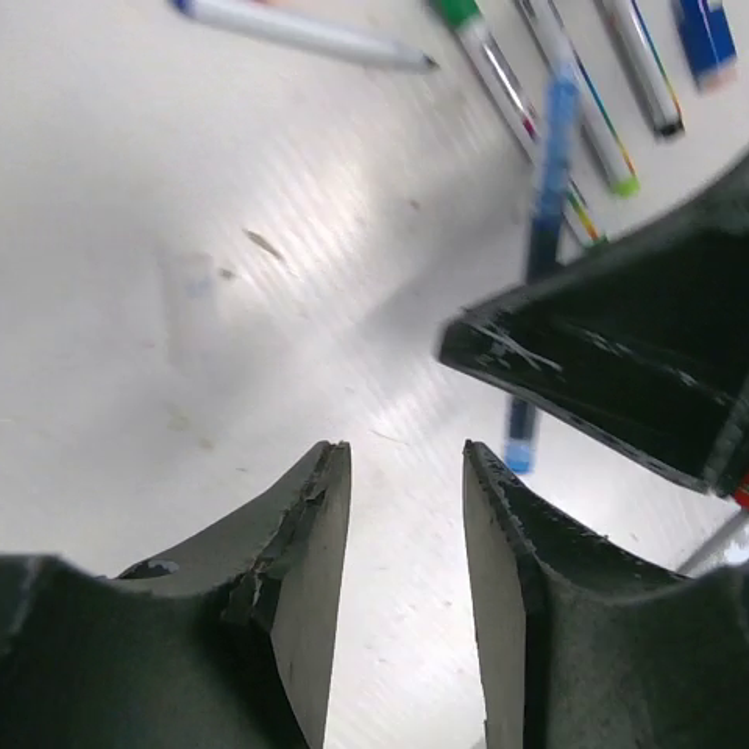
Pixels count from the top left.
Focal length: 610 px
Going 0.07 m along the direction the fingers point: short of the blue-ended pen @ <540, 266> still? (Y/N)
N.
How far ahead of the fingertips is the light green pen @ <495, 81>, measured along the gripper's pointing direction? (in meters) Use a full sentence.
The gripper's remaining advance to be level with the light green pen @ <495, 81> is 0.143 m.
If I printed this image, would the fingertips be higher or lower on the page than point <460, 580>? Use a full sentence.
In the image, the fingertips appear higher than point <460, 580>.
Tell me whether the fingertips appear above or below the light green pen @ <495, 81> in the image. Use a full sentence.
The fingertips appear below the light green pen @ <495, 81> in the image.
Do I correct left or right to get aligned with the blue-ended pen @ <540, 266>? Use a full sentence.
Measured against the claw, the blue-ended pen @ <540, 266> lies right.
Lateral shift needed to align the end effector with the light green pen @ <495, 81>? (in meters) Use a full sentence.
The left-right offset of the light green pen @ <495, 81> with respect to the end effector is 0.031 m right.
